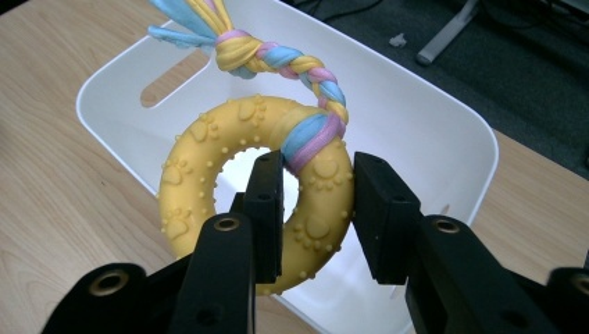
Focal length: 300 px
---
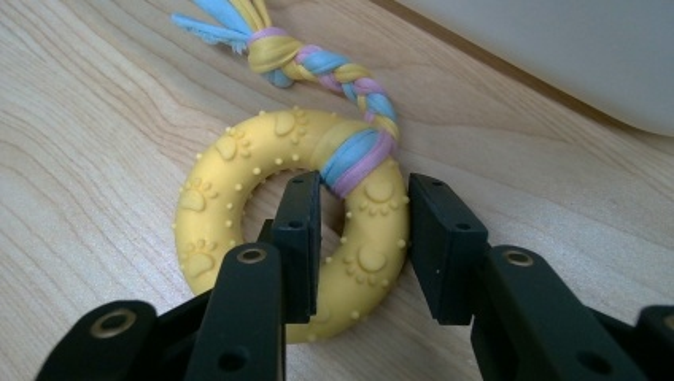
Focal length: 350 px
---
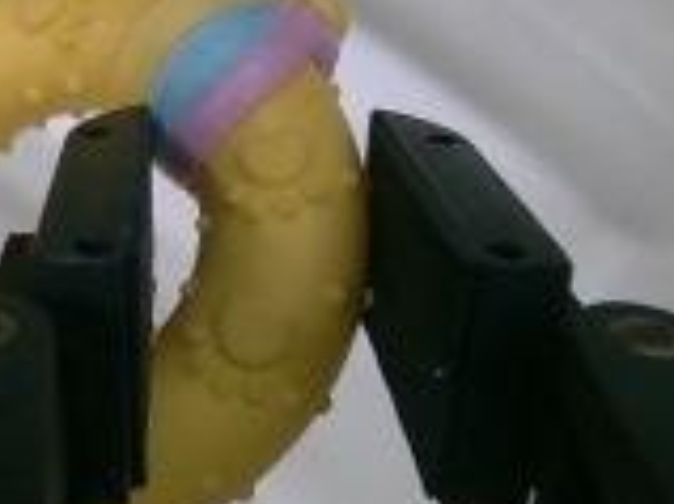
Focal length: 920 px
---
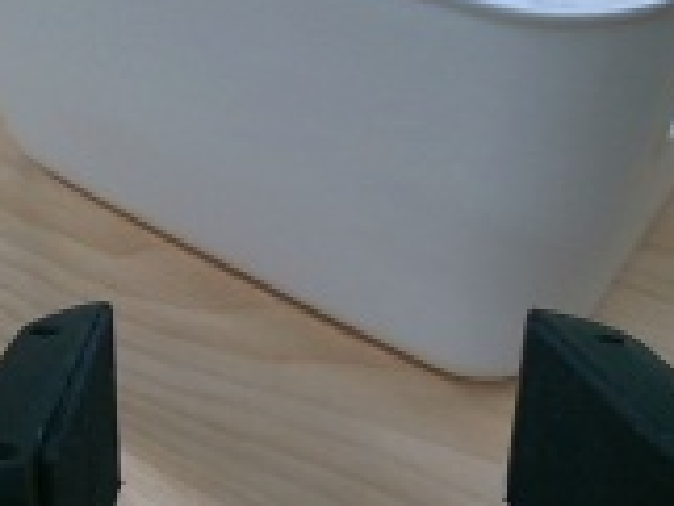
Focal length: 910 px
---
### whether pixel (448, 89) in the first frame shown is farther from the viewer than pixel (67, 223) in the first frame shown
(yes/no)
yes

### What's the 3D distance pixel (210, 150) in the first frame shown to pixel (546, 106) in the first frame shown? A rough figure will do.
around 5 feet

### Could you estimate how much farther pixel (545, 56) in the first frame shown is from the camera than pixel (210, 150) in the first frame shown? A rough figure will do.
around 4 feet

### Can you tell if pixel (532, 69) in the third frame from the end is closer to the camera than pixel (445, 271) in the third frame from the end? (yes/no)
no

